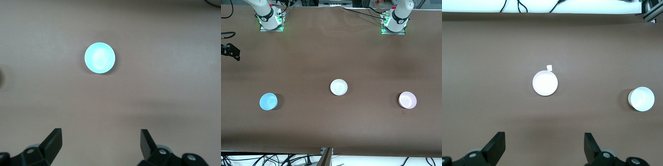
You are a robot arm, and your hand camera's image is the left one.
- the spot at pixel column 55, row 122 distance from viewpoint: 23.5 inches
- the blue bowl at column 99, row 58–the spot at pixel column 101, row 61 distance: 0.7 inches
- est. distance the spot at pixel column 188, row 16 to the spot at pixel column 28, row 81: 29.2 inches
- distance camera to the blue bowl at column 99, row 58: 22.2 inches
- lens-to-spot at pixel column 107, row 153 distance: 24.4 inches
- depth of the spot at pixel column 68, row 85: 22.8 inches
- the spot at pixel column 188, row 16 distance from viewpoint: 22.2 inches
